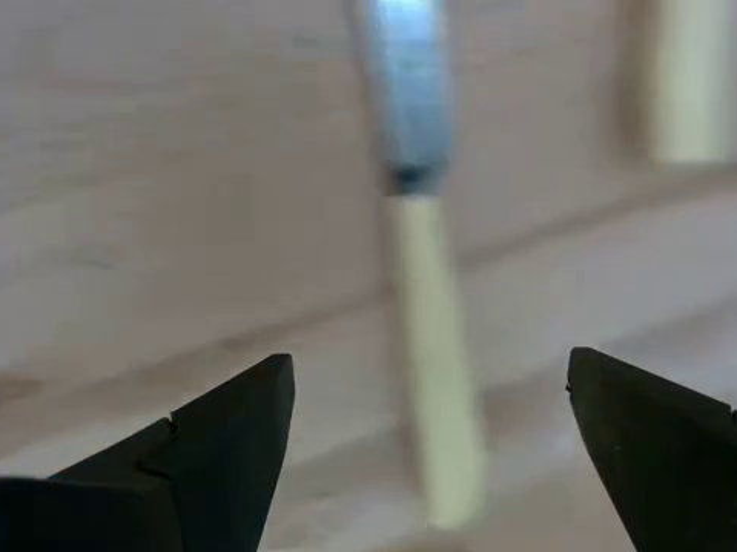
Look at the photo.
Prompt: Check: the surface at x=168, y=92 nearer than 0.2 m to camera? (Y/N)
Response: Y

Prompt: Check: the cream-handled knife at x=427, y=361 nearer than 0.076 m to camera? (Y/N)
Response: N

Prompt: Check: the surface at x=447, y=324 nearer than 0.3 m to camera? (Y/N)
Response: Y

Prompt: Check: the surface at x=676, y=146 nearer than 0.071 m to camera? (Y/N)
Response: N

